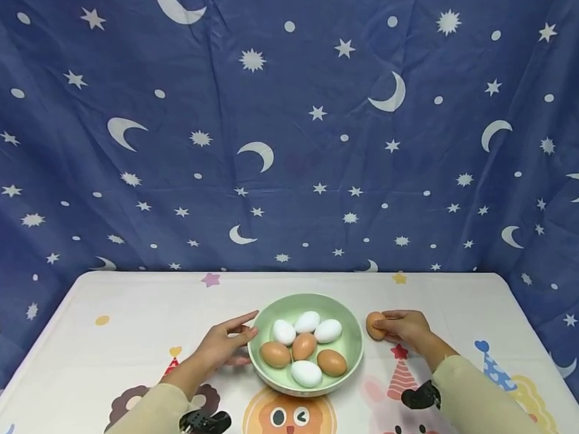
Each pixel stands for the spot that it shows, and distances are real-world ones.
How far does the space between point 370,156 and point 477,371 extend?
0.41 metres

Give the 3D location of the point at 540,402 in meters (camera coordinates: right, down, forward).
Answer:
(0.454, 0.375, 0.587)

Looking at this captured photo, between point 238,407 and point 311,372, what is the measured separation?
0.448ft

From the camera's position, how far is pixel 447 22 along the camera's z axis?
1.524 feet

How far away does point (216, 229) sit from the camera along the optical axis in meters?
0.76

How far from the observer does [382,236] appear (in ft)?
2.52

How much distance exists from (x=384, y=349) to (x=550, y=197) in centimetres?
45.8

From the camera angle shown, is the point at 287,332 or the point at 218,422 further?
the point at 287,332

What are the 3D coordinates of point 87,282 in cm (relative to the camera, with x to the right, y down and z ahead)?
(-45.2, 16.4, 82.6)

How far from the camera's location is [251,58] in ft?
1.61

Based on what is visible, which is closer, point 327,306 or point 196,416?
point 196,416

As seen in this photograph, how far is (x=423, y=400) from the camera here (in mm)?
489

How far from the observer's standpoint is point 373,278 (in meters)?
0.84

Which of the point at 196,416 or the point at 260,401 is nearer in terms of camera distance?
the point at 196,416

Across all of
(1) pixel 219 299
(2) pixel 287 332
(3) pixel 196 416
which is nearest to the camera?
(3) pixel 196 416

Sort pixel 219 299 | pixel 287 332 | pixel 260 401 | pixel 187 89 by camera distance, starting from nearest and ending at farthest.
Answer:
pixel 187 89
pixel 260 401
pixel 287 332
pixel 219 299

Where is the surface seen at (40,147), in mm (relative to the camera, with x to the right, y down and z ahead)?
(-403, -125, 606)

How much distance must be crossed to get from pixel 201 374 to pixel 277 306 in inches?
8.86

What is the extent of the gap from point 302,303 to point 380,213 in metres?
0.26

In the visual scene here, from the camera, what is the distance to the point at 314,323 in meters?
0.68

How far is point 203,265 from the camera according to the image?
844 millimetres

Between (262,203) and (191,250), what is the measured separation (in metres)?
0.23

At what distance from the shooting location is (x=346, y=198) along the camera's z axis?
68.9 centimetres
